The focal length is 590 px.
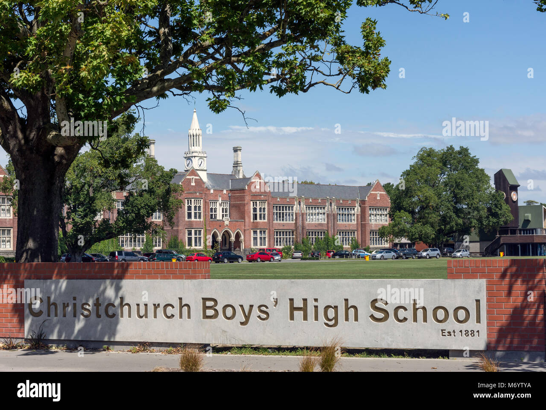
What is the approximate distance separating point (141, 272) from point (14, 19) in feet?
19.2

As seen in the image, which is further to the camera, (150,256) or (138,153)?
(150,256)

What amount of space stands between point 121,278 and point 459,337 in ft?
20.7

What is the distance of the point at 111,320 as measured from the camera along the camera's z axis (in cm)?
1144

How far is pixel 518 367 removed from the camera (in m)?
9.03

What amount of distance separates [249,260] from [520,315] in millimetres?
60923

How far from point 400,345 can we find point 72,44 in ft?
28.2

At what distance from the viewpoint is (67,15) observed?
38.8 feet

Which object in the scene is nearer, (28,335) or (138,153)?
(28,335)

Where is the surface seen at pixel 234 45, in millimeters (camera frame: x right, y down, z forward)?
(-915, -3747, 13931)

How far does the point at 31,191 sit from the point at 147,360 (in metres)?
5.41

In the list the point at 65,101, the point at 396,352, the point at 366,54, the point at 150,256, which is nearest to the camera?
the point at 396,352

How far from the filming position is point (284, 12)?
1396 centimetres

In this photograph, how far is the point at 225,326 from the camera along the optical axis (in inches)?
427

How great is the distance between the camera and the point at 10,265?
12.3 meters

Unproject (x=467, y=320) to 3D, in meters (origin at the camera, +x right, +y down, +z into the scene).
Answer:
(3.24, 1.92, 9.87)

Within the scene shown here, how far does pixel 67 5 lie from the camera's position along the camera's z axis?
10882mm

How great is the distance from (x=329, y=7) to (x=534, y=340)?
28.0 feet

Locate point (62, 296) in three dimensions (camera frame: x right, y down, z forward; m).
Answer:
(-4.18, 1.83, 11.80)

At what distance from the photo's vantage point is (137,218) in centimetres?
5324

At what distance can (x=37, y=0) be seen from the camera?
1214cm

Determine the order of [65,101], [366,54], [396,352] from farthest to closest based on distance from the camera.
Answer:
[366,54], [65,101], [396,352]

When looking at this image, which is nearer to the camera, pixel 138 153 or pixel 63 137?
pixel 63 137
